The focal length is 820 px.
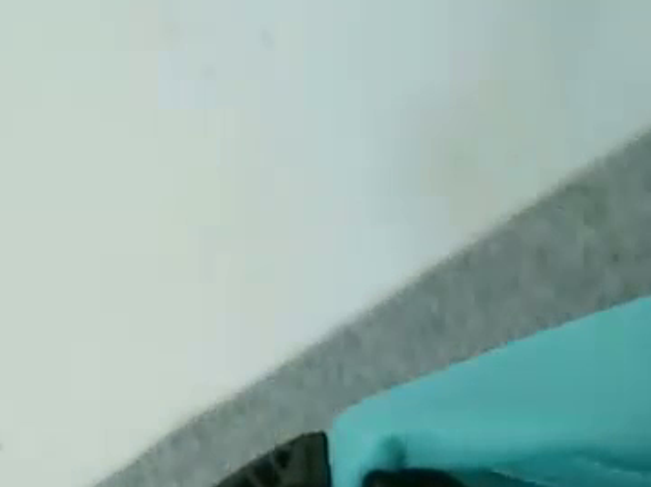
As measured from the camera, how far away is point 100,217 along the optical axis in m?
0.310

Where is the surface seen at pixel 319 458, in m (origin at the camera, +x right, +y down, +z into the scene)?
(-0.001, 0.033, 0.125)

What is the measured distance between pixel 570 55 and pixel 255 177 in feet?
0.414

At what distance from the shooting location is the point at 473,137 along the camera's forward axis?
32.1cm

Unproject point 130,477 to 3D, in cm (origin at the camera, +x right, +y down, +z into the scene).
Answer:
(-8.9, 10.6, 37.4)

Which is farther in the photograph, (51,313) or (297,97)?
(51,313)

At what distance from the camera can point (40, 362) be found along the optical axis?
342 millimetres

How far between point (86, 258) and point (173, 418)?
0.093 m

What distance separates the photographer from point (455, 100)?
0.311 meters

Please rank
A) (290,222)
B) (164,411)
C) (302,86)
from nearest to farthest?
(302,86) < (290,222) < (164,411)

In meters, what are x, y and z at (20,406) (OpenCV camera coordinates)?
(-0.128, 0.069, 0.353)

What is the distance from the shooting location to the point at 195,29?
10.93 inches

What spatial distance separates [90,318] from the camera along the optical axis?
0.334m

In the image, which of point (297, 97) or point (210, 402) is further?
point (210, 402)

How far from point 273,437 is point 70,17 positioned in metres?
0.177

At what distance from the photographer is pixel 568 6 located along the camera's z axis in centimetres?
29.8

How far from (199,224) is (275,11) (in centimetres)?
8.6

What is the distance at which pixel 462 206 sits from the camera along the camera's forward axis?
338mm

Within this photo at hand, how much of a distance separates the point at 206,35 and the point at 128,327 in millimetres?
126

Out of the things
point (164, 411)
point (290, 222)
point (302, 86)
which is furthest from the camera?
point (164, 411)

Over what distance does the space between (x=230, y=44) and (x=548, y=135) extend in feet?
0.426

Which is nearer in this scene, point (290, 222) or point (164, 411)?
point (290, 222)

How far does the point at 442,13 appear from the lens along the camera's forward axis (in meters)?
0.291
